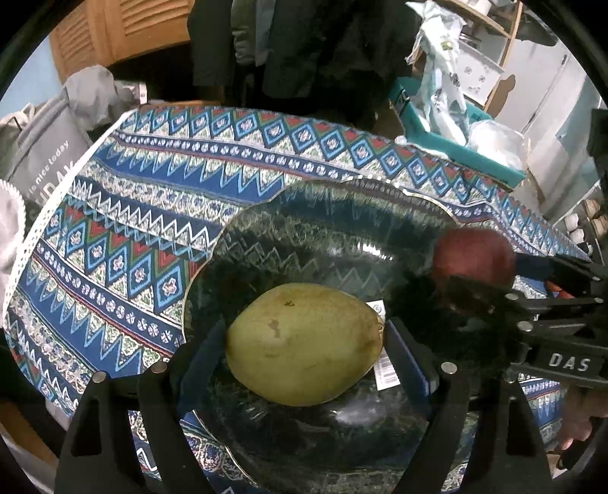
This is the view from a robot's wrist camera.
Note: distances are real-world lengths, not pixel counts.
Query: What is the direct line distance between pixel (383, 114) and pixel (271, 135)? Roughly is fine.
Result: 37 centimeters
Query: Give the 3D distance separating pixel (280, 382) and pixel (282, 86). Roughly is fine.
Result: 47 centimeters
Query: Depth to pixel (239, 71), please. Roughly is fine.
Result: 38 centimeters
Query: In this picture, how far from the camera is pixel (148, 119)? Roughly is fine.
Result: 25 centimeters
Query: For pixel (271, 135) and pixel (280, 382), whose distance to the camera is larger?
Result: pixel (271, 135)
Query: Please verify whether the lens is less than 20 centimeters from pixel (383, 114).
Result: no
